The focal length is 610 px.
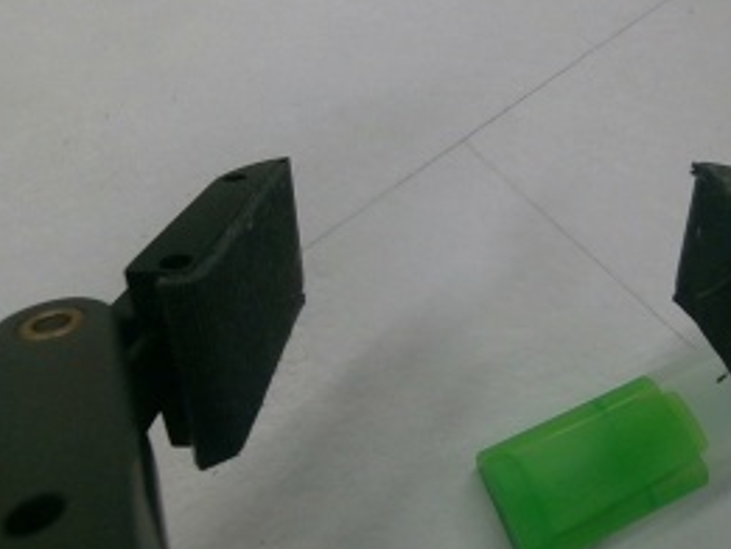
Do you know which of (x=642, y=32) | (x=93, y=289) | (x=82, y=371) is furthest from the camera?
(x=642, y=32)

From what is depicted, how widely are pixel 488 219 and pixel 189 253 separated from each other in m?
0.091

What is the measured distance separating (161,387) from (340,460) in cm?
5.8

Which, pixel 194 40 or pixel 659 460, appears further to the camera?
pixel 194 40

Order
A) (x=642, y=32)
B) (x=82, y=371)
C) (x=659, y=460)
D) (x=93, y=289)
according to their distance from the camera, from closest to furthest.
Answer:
1. (x=82, y=371)
2. (x=659, y=460)
3. (x=93, y=289)
4. (x=642, y=32)

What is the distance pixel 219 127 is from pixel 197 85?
18 mm

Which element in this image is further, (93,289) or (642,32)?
(642,32)

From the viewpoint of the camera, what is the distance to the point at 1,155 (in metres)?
0.179

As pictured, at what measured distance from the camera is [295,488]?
5.15 inches

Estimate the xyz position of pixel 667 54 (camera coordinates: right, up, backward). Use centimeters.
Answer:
(9.3, 6.8, -17.4)

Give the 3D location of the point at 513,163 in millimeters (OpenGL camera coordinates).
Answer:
(41, 30, -162)

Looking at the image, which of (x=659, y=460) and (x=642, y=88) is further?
(x=642, y=88)

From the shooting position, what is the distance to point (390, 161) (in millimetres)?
166

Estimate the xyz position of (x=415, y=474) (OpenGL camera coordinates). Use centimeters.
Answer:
(1.1, -4.2, -12.9)

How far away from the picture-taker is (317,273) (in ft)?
0.503

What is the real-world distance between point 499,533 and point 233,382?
0.223 feet

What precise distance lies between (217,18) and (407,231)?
0.326ft

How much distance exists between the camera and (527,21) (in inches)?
7.29

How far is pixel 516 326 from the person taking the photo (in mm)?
141

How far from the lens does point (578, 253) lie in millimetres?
147

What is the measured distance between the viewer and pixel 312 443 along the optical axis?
0.135 metres

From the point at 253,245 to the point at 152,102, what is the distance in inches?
4.33

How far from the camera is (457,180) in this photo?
0.161 m
